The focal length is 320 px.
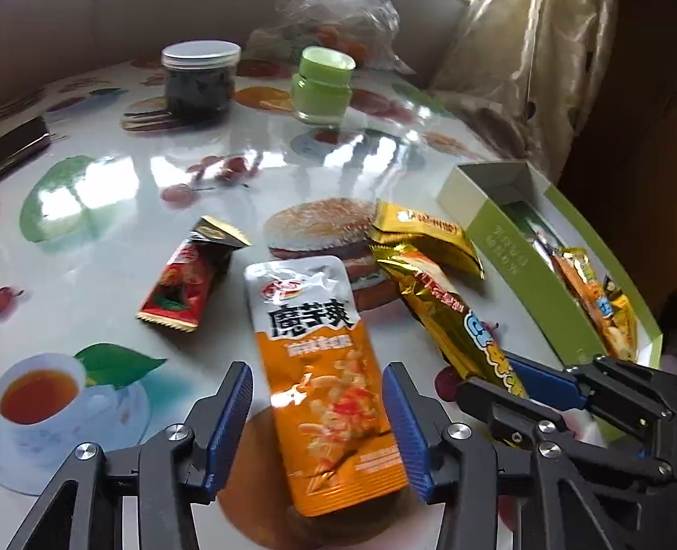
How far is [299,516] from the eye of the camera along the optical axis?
0.325 feet

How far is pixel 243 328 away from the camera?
0.463ft

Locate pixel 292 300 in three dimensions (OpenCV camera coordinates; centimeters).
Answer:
(-2.1, 1.2, 15.0)

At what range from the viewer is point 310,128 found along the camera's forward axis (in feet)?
0.87

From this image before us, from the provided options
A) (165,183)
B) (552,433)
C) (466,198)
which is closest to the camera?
(552,433)

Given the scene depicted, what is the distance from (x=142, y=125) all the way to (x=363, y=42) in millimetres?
329

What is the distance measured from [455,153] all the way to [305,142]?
172mm

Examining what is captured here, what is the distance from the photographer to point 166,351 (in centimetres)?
12.4

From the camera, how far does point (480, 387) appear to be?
12.4cm

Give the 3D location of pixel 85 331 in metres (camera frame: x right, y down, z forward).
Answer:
(-0.119, 0.026, 0.114)

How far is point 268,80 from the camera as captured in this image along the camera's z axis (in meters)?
0.32

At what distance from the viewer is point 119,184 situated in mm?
171

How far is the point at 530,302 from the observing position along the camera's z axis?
19.8 cm

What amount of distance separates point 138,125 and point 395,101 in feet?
1.00

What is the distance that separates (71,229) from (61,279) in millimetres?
37

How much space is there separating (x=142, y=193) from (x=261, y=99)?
17.5 centimetres

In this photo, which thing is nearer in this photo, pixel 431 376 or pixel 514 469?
pixel 514 469

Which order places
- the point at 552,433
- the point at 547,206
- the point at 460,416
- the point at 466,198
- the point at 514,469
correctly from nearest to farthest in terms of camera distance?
the point at 514,469 → the point at 552,433 → the point at 460,416 → the point at 466,198 → the point at 547,206

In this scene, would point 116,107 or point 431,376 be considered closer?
point 431,376

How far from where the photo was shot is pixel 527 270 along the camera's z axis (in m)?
0.19

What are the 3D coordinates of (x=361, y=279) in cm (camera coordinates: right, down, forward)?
(1.3, 0.3, 17.7)

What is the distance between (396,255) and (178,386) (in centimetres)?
11.8
